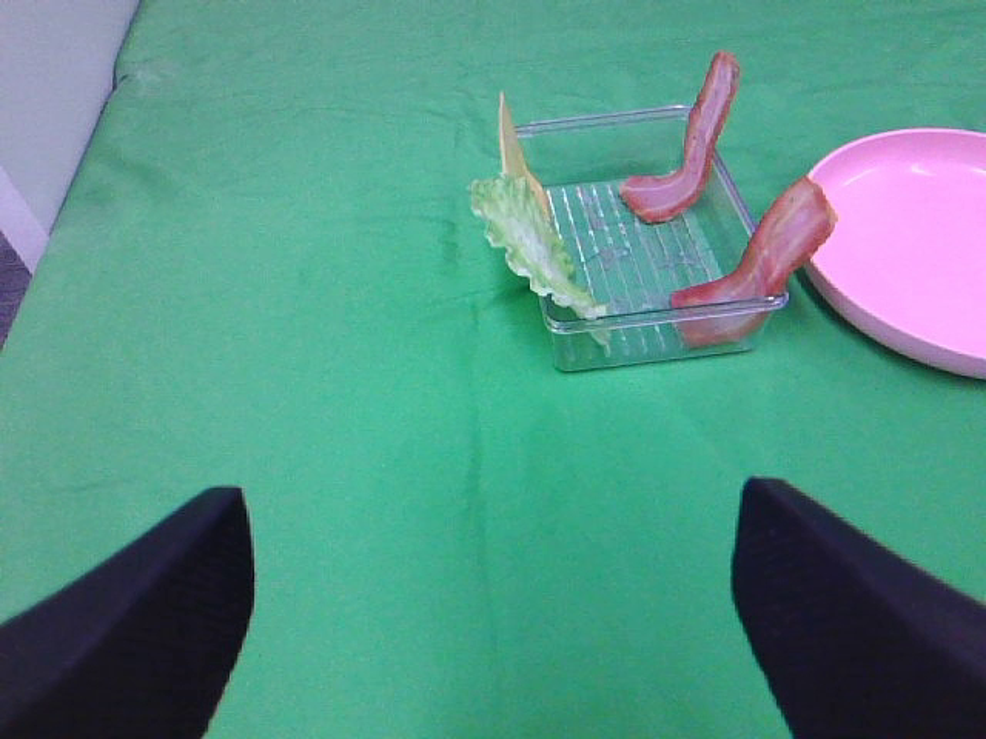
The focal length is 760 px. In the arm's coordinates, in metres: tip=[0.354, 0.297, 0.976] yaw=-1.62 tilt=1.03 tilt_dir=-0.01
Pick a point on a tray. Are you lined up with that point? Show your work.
Tray: at (647, 331)
Spot straight below the gripper: below the image
Offset right in the image ≈ 0.082 m
Offset up in the image ≈ 0.216 m
Image right, in the arm's axes = (cos(yaw), sin(yaw)) = (cos(-1.62), sin(-1.62)) = (-0.049, -0.999)
Image up, in the arm's axes = (-sin(yaw), cos(yaw)) = (0.999, -0.049)
Move = offset right × image right + offset up × image up = 0.082 × (-0.049, -0.999) + 0.216 × (0.999, -0.049) = (0.212, -0.093) m
Target = tip + move = (0.354, 0.297) + (0.212, -0.093) = (0.566, 0.204) m
Distance to move = √(0.212² + (-0.093)²) = 0.232 m
Lined up (within 0.02 m)? 0.232 ≥ 0.02, so no
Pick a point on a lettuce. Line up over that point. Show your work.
Lettuce: at (524, 247)
Spot straight below the gripper: below the image
Offset right in the image ≈ 0.014 m
Offset up in the image ≈ 0.248 m
Image right, in the arm's axes = (cos(yaw), sin(yaw)) = (cos(-1.62), sin(-1.62)) = (-0.049, -0.999)
Image up, in the arm's axes = (-sin(yaw), cos(yaw)) = (0.999, -0.049)
Move = offset right × image right + offset up × image up = 0.014 × (-0.049, -0.999) + 0.248 × (0.999, -0.049) = (0.247, -0.026) m
Target = tip + move = (0.354, 0.297) + (0.247, -0.026) = (0.601, 0.271) m
Distance to move = √(0.247² + (-0.026)²) = 0.248 m
Lined up already (within 0.02 m)? 0.248 ≥ 0.02, so no
